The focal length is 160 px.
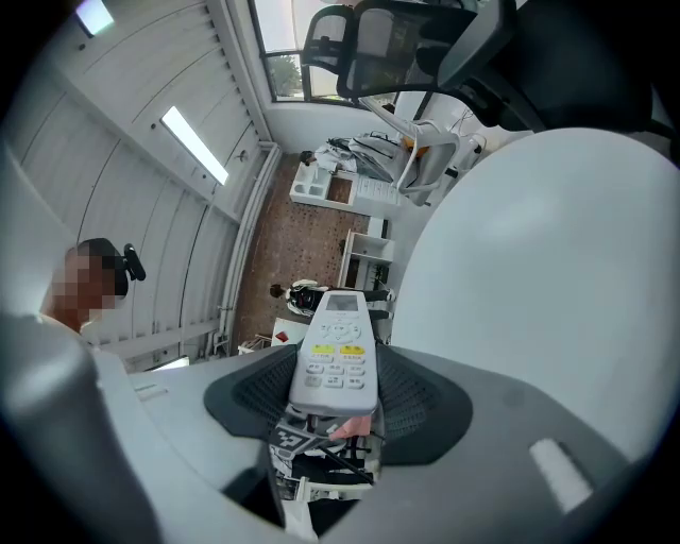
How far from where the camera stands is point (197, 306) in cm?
211.2

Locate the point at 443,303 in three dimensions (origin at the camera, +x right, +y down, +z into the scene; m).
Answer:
(0.166, 0.056, 0.221)

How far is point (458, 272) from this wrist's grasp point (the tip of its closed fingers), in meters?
0.21

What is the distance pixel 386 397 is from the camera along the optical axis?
0.07m

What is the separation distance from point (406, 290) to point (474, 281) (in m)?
0.19

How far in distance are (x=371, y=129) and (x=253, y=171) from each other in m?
2.50

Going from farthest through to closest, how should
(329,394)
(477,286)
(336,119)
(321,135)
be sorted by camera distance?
(321,135) → (336,119) → (477,286) → (329,394)

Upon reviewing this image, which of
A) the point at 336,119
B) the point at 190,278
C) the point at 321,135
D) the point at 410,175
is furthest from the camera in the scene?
the point at 321,135

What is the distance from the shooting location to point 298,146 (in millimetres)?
2988

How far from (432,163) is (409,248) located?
135.5 cm

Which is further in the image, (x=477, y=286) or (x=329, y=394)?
(x=477, y=286)

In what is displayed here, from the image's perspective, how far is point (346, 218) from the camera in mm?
3045

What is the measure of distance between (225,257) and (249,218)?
2.857ft

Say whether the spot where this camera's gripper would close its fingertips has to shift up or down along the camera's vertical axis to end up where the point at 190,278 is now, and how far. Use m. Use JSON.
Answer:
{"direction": "down", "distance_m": 0.117}

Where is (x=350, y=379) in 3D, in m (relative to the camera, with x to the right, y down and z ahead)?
(0.007, 0.061, 0.077)

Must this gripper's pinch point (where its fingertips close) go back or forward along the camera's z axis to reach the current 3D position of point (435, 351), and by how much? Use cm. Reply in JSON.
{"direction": "forward", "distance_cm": 10.7}

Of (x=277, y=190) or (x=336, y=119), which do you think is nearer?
(x=336, y=119)

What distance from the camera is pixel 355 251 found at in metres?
2.71

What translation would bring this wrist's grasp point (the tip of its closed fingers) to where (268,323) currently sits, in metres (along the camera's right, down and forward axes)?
(-1.273, 0.986, 2.661)

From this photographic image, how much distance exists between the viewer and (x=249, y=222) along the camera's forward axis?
8.779 feet

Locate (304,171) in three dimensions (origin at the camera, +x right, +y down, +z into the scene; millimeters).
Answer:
(-660, -1943, 2928)

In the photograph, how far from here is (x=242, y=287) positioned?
2.84 metres

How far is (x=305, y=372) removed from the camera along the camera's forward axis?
3.22 inches

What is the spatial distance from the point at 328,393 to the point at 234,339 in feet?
11.74

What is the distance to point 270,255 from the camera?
293.0cm

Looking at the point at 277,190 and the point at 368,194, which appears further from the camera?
the point at 277,190

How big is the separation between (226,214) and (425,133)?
285.1 cm
